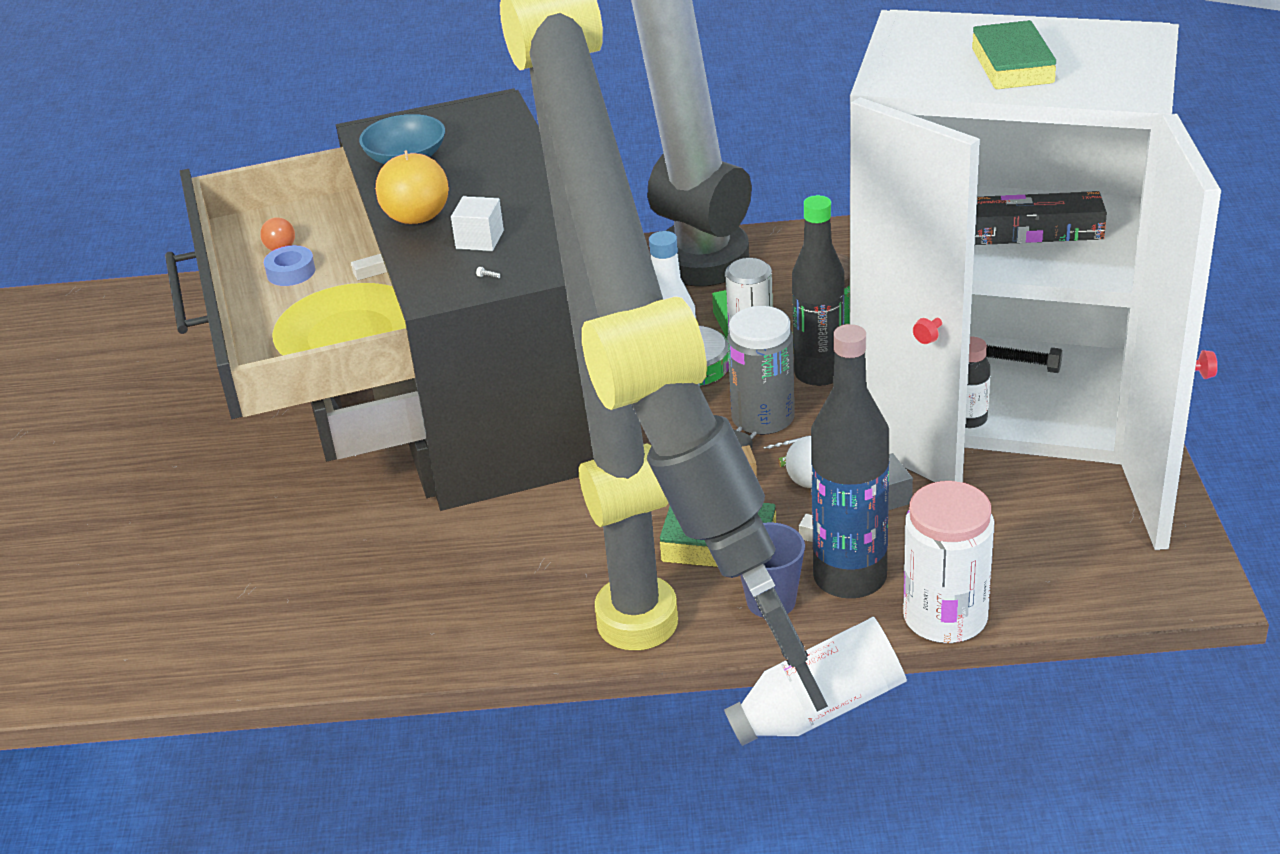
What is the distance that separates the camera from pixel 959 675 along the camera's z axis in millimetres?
2923

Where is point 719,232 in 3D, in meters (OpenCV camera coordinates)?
(0.100, -0.244, 2.245)

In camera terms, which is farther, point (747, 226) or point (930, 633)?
point (747, 226)

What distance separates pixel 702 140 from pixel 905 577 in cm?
68.0

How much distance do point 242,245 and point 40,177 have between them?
103.84 inches

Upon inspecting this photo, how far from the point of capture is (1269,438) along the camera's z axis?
3.345 m

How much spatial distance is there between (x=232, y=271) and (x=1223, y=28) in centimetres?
340.4

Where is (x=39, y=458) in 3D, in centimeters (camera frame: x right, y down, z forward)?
(-70.5, 3.7, 209.9)

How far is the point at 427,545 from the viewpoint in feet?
6.320

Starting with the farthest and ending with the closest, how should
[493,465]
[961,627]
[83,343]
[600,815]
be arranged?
[600,815] → [83,343] → [493,465] → [961,627]

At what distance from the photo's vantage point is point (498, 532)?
1.935 meters

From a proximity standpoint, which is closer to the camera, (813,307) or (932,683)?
(813,307)

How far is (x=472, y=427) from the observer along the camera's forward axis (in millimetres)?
1917

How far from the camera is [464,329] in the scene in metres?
1.842

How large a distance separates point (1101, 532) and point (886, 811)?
97.5cm

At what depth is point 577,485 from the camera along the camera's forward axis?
1.989 m

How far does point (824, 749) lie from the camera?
2818 millimetres
